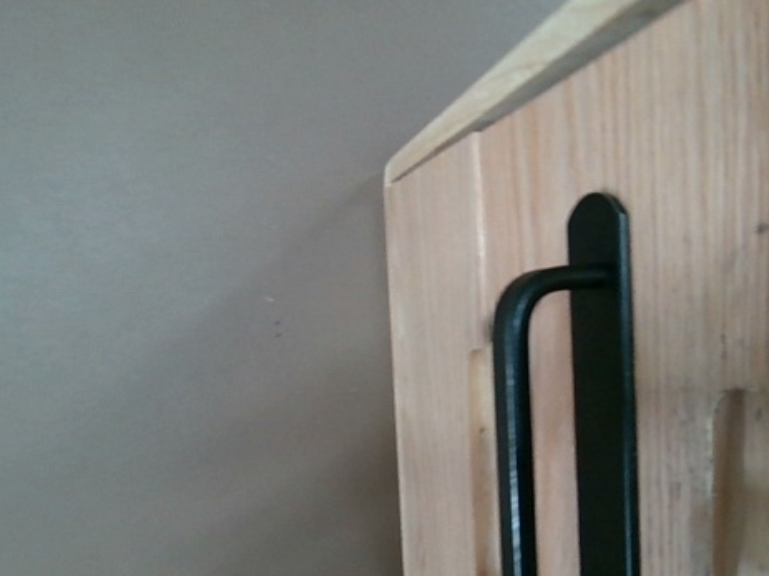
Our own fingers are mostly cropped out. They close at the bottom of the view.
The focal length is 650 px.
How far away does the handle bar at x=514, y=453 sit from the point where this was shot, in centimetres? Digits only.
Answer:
17.1
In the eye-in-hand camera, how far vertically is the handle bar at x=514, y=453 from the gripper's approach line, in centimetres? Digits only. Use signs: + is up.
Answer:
2.6
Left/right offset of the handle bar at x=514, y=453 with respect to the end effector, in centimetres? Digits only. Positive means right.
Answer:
4.1
